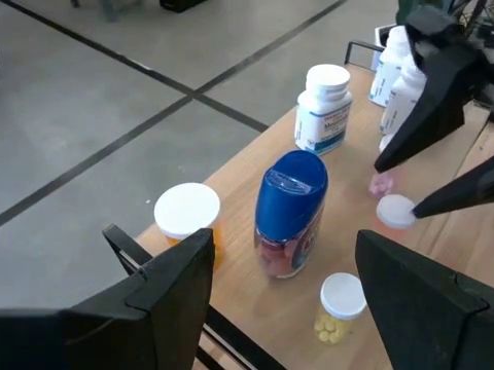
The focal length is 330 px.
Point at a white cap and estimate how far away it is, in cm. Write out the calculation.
Location: (187, 207)
Edge pixels: (157, 223), (216, 194)
Size in the image = √((216 − 157)² + (223 − 194)²) = 66 px
True size ≈ 4.4 cm
Depth = focal length × true size ÷ size in the image = 330 × 4.4 ÷ 66 = 22.0 cm
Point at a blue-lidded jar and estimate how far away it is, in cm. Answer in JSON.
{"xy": [294, 181], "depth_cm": 21.5}
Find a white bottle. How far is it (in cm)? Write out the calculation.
Location: (324, 99)
Edge pixels: (298, 107), (349, 111)
Size in the image = √((349 − 298)² + (111 − 107)²) = 51 px
True size ≈ 5.2 cm
Depth = focal length × true size ÷ size in the image = 330 × 5.2 ÷ 51 = 33.6 cm
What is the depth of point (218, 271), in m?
0.269
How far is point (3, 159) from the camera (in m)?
1.769
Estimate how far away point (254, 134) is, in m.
1.890
